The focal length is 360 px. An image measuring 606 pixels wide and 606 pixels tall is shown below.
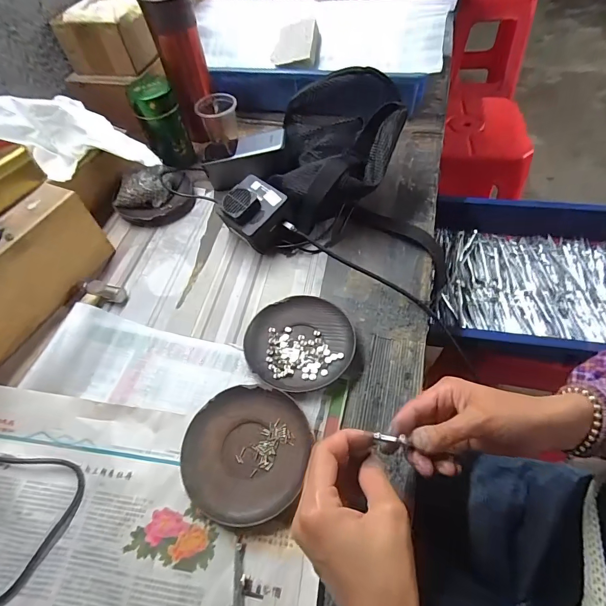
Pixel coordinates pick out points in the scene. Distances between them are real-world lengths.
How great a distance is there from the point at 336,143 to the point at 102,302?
401 mm

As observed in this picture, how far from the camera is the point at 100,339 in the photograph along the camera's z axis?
40.7cm

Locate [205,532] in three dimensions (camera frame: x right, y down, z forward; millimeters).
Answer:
(-83, 195, 304)

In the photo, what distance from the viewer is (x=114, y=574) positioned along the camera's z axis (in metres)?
0.288

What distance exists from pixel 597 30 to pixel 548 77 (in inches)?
19.40

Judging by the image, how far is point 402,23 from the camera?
22.03 inches

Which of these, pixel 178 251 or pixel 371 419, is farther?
pixel 178 251

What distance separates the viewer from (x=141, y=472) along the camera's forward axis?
0.330 meters

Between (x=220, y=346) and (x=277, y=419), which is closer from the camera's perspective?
(x=277, y=419)

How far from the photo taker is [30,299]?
0.408m

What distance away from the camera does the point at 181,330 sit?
16.57 inches

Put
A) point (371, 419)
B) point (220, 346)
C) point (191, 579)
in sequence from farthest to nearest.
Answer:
point (220, 346) → point (371, 419) → point (191, 579)

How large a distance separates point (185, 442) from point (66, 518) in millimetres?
115

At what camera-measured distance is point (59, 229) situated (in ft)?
1.377

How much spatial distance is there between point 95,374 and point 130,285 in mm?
120

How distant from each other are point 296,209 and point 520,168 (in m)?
0.652

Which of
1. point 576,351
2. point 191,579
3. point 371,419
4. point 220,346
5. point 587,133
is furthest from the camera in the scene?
point 587,133

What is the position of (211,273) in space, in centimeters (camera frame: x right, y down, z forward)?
(-12.0, -3.9, 46.9)

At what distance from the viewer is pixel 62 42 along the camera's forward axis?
545 mm

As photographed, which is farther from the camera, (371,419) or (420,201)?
(420,201)

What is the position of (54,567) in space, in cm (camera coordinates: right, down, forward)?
(-20.5, 21.8, 29.5)

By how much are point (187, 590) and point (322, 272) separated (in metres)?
0.334

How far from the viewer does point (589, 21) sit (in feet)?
6.338
